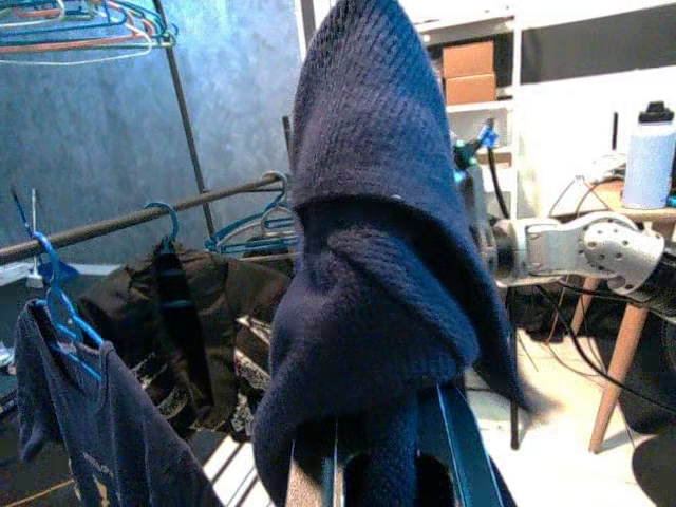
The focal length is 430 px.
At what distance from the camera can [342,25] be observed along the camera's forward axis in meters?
0.081

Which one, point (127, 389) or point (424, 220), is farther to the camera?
point (127, 389)

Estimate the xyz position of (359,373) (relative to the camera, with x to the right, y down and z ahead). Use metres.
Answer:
(0.003, 0.018, 0.065)

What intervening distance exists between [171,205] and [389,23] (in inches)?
23.76

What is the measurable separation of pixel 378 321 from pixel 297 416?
22 millimetres

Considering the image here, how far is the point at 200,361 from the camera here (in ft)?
2.015

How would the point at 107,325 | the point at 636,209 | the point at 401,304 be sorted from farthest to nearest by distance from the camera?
the point at 636,209 > the point at 107,325 > the point at 401,304

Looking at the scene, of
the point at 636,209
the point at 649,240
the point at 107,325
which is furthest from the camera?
the point at 636,209

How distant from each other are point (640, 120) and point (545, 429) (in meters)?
0.889

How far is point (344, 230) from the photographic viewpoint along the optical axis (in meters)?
0.068

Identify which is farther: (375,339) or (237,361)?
(237,361)

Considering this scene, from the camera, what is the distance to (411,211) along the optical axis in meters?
0.067

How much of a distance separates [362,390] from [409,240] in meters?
0.024

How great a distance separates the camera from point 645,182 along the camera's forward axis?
95.8cm

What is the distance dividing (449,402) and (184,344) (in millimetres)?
601

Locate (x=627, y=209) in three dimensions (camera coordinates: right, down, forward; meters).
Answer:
(0.674, -0.098, 1.006)

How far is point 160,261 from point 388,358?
0.578 meters

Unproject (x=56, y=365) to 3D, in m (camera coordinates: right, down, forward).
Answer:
(-0.343, 0.138, 0.516)

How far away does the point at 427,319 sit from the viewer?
6.3 centimetres

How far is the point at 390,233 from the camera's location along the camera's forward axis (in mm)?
66

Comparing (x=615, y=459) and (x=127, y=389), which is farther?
(x=615, y=459)

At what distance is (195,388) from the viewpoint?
61.3 centimetres

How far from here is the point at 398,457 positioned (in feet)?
0.206
